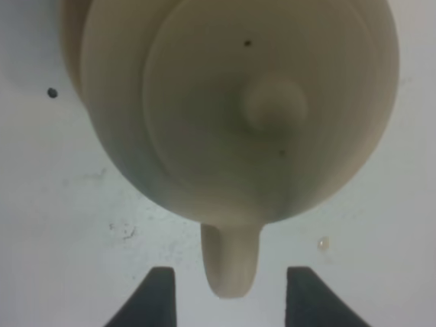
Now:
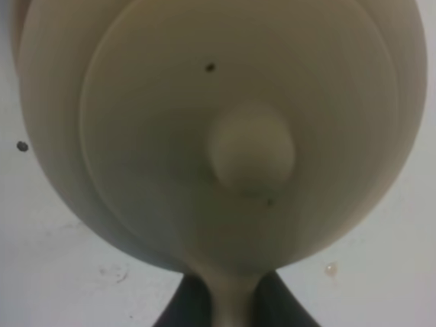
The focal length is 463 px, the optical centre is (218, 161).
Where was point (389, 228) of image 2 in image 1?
[378, 204]
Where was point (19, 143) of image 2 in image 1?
[49, 89]
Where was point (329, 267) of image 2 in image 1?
[321, 243]
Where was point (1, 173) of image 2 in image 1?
[31, 117]
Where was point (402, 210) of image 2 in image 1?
[390, 187]
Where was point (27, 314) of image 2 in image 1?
[35, 266]
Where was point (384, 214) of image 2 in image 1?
[374, 190]
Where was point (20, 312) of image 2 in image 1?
[30, 264]
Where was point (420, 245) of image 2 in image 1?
[406, 225]
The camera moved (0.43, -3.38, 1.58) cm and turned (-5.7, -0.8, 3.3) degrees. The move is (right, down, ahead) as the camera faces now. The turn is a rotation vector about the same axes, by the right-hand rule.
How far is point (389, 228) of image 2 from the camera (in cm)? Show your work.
Same point in image 1: (378, 204)
Lens distortion: small
Corrected for the turn = (378, 204) rotated by (5.7, 0.8, -3.3) degrees = (386, 148)
Shift in y = 148 - 228 = -80 px
Pixels from centre = 148 - 161 = -13 px
Depth = (focal length * move down - pixels from centre * move ahead) / shift = (463 * (-3.38) - (-13) * 1.58) / (-80) = (-1564.94 - (-20.54)) / (-80) = -1544.4 / (-80) = 19.3 cm
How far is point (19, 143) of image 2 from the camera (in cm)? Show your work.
Same point in image 1: (49, 89)
Lens distortion: small
Corrected for the turn = (49, 89) rotated by (5.7, 0.8, -3.3) degrees = (48, 51)
Shift in y = 51 - 143 = -92 px
Pixels from centre = 51 - 161 = -110 px
Depth = (focal length * move down - pixels from centre * move ahead) / shift = (463 * (-3.38) - (-110) * 1.58) / (-92) = (-1564.94 - (-173.8)) / (-92) = -1391.14 / (-92) = 15.1 cm
